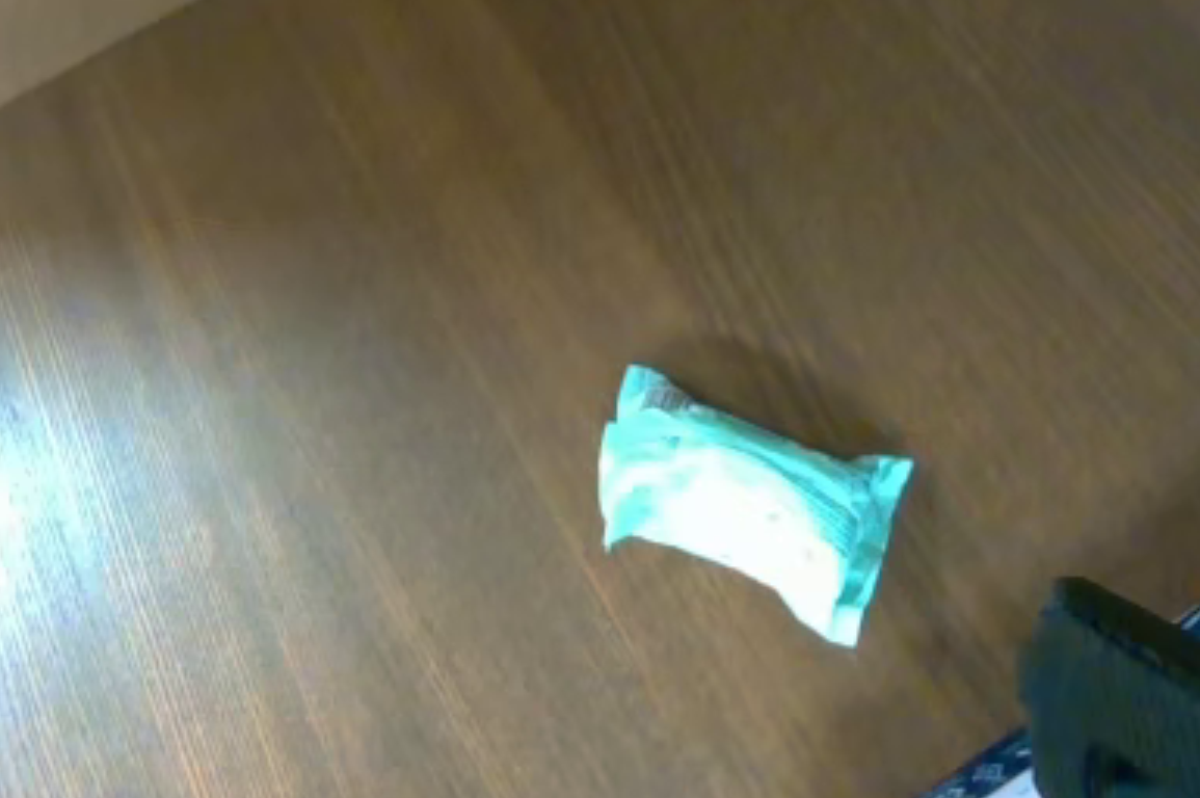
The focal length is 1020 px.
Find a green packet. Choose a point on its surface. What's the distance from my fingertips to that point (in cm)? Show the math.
Where the fingertips would meet: at (525, 641), depth ≈ 9.5 cm
Green packet: at (715, 487), depth ≈ 38.9 cm
Ahead = object depth - fingertip depth = 38.9 - 9.5 = 29.4 cm
Right of the fingertips ≈ 7.0 cm
Down from the fingertips ≈ 4.5 cm
Total distance = sqrt(ahead^2 + right^2 + down^2) = sqrt(29.4^2 + 7.0^2 + 4.5^2) = 30.6 cm
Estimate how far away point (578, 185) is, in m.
0.482
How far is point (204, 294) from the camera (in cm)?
48.4
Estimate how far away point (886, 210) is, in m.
0.461
